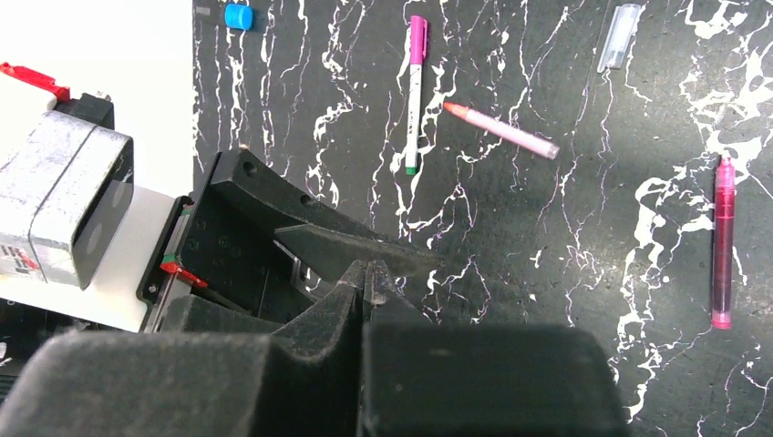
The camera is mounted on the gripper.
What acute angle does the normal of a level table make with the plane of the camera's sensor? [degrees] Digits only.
55
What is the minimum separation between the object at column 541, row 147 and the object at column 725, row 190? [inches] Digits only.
4.0
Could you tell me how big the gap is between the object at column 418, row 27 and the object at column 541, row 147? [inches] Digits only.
0.9
